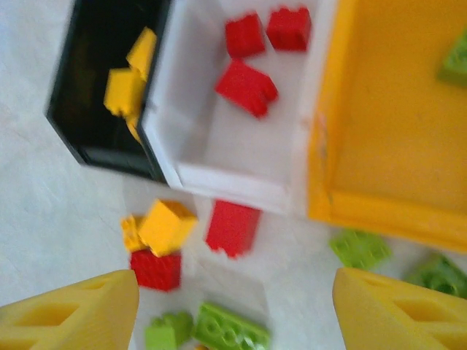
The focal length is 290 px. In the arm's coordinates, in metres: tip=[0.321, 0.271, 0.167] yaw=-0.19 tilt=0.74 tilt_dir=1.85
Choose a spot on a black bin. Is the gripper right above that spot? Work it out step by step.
Black bin: at (100, 95)
Going straight down, the gripper lands at: (306, 251)
Error right in the image: about -0.198 m
Error up in the image: about 0.160 m
Image right, in the arm's axes = (cos(yaw), sin(yaw)) = (cos(-0.19), sin(-0.19)) = (0.982, -0.189)
Image up, in the arm's axes = (-sin(yaw), cos(yaw)) = (0.189, 0.982)
Move = error right * image right + error up * image up = -0.198 * (0.982, -0.189) + 0.160 * (0.189, 0.982) = (-0.164, 0.195) m
New position = tip + move = (0.321, 0.271) + (-0.164, 0.195) = (0.157, 0.466) m
Length of the move = sqrt((-0.164)^2 + 0.195^2) = 0.255 m
Lined up (within 0.02 m)? 0.255 >= 0.02, so no
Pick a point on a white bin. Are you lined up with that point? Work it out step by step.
White bin: at (241, 153)
Going straight down, the gripper lands at: (306, 251)
Error right in the image: about -0.052 m
Error up in the image: about 0.087 m
Image right, in the arm's axes = (cos(yaw), sin(yaw)) = (cos(-0.19), sin(-0.19)) = (0.982, -0.189)
Image up, in the arm's axes = (-sin(yaw), cos(yaw)) = (0.189, 0.982)
Move = error right * image right + error up * image up = -0.052 * (0.982, -0.189) + 0.087 * (0.189, 0.982) = (-0.035, 0.095) m
New position = tip + move = (0.321, 0.271) + (-0.035, 0.095) = (0.286, 0.366) m
Length of the move = sqrt((-0.035)^2 + 0.095^2) = 0.101 m
Lined up (within 0.02 m)? 0.101 >= 0.02, so no
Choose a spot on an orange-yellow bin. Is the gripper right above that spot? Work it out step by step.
Orange-yellow bin: at (387, 124)
Going straight down, the gripper lands at: (306, 251)
Error right in the image: about 0.067 m
Error up in the image: about 0.094 m
Image right, in the arm's axes = (cos(yaw), sin(yaw)) = (cos(-0.19), sin(-0.19)) = (0.982, -0.189)
Image up, in the arm's axes = (-sin(yaw), cos(yaw)) = (0.189, 0.982)
Move = error right * image right + error up * image up = 0.067 * (0.982, -0.189) + 0.094 * (0.189, 0.982) = (0.084, 0.080) m
New position = tip + move = (0.321, 0.271) + (0.084, 0.080) = (0.405, 0.351) m
Length of the move = sqrt(0.084^2 + 0.080^2) = 0.116 m
Lined up (within 0.02 m)? 0.116 >= 0.02, so no
